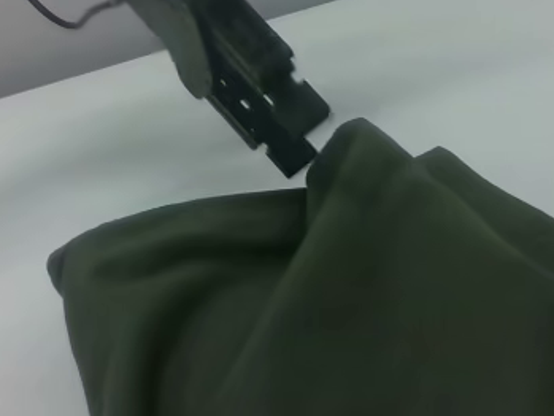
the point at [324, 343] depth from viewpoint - 40 cm
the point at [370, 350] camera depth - 39 cm
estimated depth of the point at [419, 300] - 42 cm
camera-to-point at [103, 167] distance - 64 cm
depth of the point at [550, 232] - 45 cm
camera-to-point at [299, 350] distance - 40 cm
